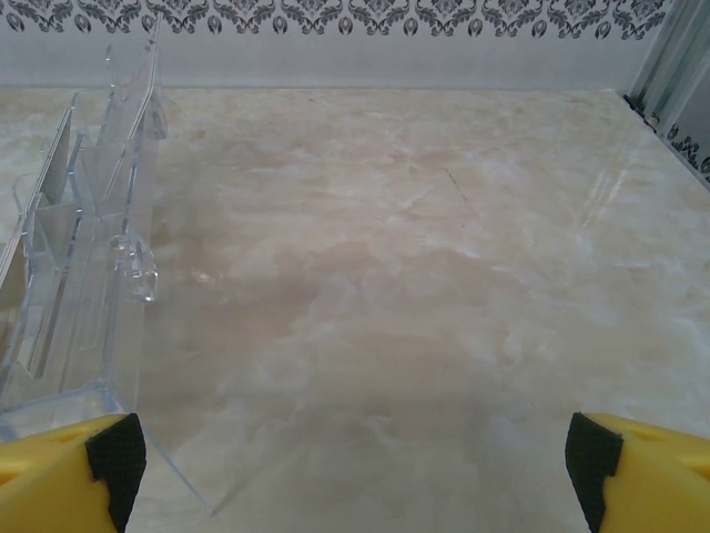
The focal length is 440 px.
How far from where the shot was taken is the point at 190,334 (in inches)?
8.41

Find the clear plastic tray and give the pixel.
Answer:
(78, 278)

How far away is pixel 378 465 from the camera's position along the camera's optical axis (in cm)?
17.3

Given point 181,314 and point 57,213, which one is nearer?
point 181,314

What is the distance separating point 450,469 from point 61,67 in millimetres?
478

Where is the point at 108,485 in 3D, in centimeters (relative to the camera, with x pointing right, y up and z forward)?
(-4.6, -4.0, 8.1)

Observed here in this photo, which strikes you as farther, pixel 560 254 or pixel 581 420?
pixel 560 254

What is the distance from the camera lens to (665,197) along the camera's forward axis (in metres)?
0.297

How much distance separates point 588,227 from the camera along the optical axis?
27.4 cm

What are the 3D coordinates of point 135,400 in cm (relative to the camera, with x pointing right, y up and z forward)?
(-9.6, -5.6, 18.9)

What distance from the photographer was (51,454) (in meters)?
0.072

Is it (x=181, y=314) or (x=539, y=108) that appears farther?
(x=539, y=108)

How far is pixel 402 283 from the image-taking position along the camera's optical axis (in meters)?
0.239

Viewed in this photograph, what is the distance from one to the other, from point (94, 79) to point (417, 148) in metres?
0.321

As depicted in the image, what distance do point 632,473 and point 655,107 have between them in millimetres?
466

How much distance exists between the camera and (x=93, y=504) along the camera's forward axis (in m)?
0.077

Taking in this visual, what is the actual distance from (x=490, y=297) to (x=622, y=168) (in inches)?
7.01

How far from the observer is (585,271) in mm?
248
